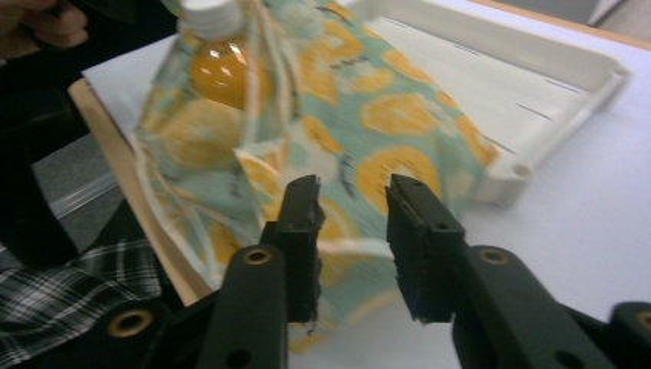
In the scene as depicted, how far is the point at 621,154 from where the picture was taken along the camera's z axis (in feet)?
0.952

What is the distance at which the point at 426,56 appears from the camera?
415mm

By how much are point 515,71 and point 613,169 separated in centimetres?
15.2

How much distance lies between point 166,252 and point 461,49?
40.1 cm

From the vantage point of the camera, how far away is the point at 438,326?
0.215 meters

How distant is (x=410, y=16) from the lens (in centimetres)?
45.9

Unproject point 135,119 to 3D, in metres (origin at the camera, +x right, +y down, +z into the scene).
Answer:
(-0.231, -0.079, 0.405)

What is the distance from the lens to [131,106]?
0.423 metres

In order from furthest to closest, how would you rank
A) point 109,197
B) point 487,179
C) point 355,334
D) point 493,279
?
point 109,197, point 487,179, point 355,334, point 493,279

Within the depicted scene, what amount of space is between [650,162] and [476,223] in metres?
0.167

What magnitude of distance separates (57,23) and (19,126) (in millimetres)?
160

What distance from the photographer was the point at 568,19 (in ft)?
4.866

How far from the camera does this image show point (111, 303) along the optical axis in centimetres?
34.0

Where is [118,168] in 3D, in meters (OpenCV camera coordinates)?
(-0.222, -0.017, 0.358)

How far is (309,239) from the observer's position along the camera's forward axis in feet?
0.254

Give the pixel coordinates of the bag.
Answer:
[384,116]

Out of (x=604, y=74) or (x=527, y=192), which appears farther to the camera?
(x=604, y=74)

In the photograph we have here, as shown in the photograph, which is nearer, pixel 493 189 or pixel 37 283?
pixel 493 189
